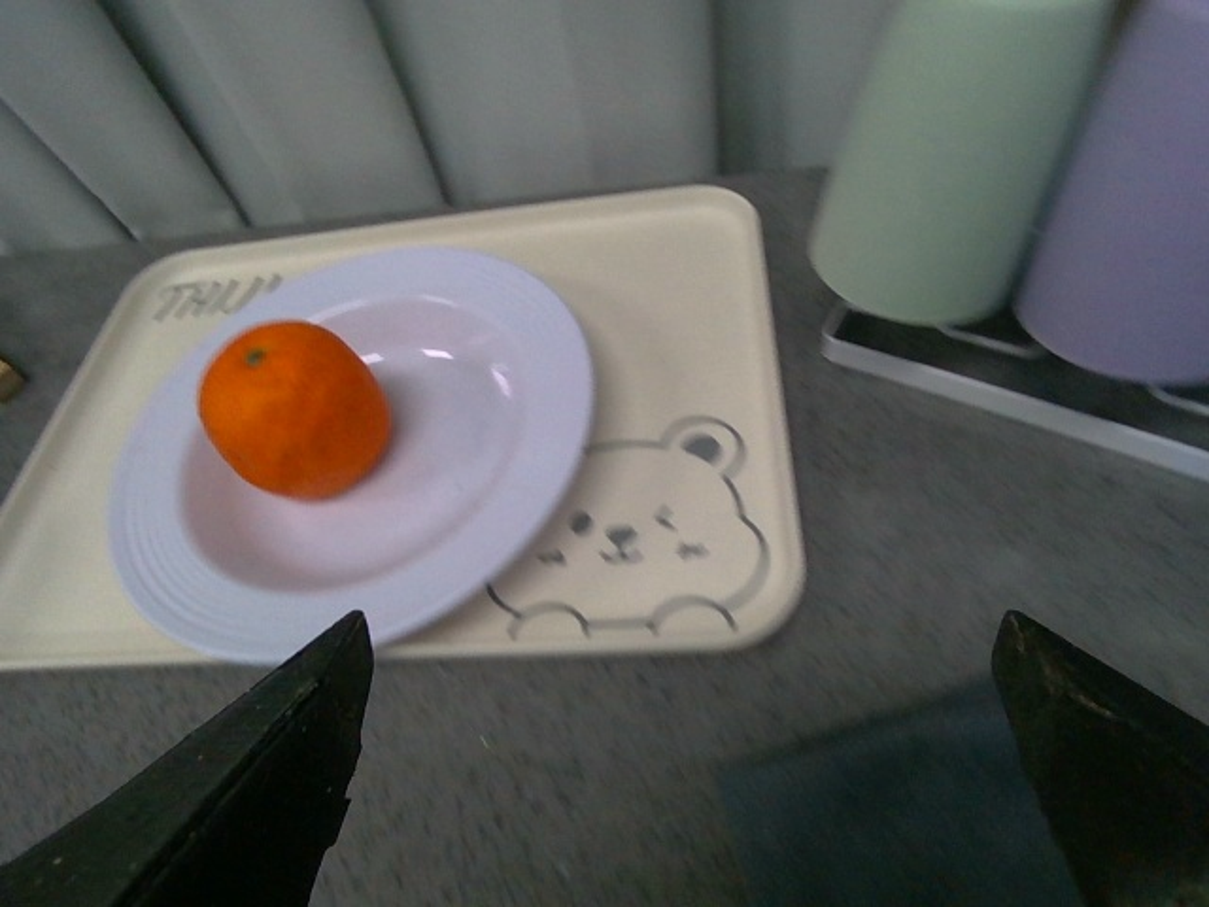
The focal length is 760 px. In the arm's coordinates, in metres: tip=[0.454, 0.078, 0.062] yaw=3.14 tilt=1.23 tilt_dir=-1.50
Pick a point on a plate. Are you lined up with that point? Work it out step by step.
Plate: pixel (237, 567)
Going straight down, the gripper lands at: (742, 888)
Gap right in the picture ~ -0.193 m
Gap up in the picture ~ 0.118 m
Picture right, in the arm's axes = (cos(yaw), sin(yaw)) = (cos(3.14), sin(3.14)) = (-1.000, 0.002)
Picture up, in the arm's axes = (-sin(yaw), cos(yaw)) = (-0.002, -1.000)
Move = gap right * picture right + gap up * picture up = -0.193 * (-1.000, 0.002) + 0.118 * (-0.002, -1.000) = (0.193, -0.118) m
New position = tip + move = (0.454, 0.078) + (0.193, -0.118) = (0.647, -0.040) m
Length of the move = sqrt(0.193**2 + (-0.118)**2) = 0.226 m
Lined up (within 0.02 m)? 0.226 >= 0.02, so no
